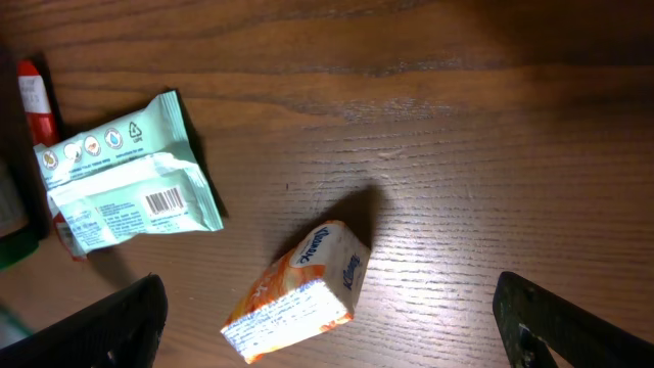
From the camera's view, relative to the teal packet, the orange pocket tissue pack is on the right.
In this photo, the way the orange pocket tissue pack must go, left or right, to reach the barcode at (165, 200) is left.
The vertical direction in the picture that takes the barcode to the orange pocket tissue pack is down.
